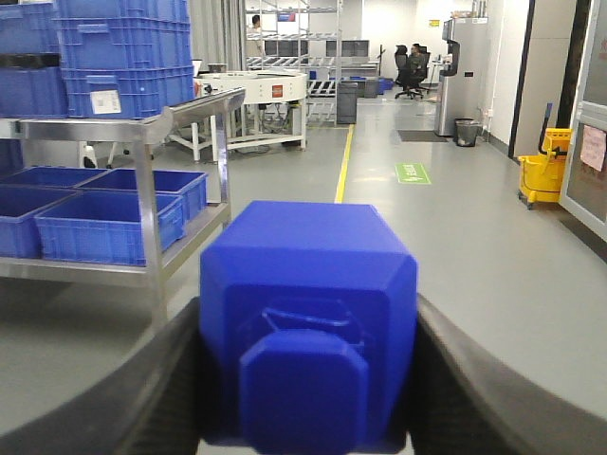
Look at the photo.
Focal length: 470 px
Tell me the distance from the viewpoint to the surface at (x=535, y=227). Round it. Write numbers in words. Three hundred three centimetres
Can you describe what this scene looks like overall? This is a bright indoor workspace with a smooth, pale floor and metal shelving holding plastic bins on the left. A bright blue shape fills the lower middle of the view, with dark gripper parts around it. Farther back there are more racks, an office chair and some tall equipment.
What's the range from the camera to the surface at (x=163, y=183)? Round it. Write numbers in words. Two hundred twelve centimetres
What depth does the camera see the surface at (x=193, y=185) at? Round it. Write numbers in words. Two hundred one centimetres
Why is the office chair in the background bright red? The office chair in the background is black, not red.
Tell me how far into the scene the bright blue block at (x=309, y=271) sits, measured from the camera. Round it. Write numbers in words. Nine centimetres
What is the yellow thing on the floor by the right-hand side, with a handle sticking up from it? A mop bucket
